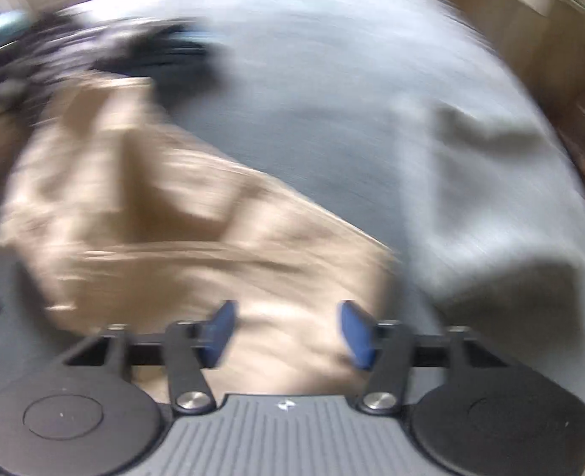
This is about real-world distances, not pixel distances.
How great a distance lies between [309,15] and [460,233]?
48.6 cm

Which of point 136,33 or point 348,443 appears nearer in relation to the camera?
point 348,443

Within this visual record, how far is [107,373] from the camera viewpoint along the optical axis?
0.199 feet

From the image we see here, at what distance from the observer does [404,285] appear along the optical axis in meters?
0.277

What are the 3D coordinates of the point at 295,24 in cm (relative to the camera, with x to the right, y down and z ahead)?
(0.8, -38.1, 47.0)

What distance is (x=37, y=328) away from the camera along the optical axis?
0.259 meters

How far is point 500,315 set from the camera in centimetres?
25.9

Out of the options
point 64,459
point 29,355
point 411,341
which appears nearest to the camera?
point 64,459

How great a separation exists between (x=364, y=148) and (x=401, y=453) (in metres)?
0.334

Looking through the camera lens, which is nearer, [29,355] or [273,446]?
[273,446]

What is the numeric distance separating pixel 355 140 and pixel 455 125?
120 mm

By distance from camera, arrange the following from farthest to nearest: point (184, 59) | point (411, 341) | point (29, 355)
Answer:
point (184, 59) > point (29, 355) > point (411, 341)

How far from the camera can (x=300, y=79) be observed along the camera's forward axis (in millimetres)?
399

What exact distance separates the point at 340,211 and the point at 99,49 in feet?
1.284

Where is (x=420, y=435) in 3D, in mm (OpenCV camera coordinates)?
(23, 35, 46)

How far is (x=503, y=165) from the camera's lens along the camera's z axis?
29.0 cm

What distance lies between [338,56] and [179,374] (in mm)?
489

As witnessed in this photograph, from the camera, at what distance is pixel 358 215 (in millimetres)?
307

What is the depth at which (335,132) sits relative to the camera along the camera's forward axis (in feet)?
1.153

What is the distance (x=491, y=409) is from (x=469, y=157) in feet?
1.029

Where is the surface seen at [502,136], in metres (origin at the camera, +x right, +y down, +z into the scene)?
(0.254, -0.125, 0.307)

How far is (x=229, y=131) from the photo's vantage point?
35.2 centimetres

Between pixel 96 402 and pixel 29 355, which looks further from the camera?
pixel 29 355
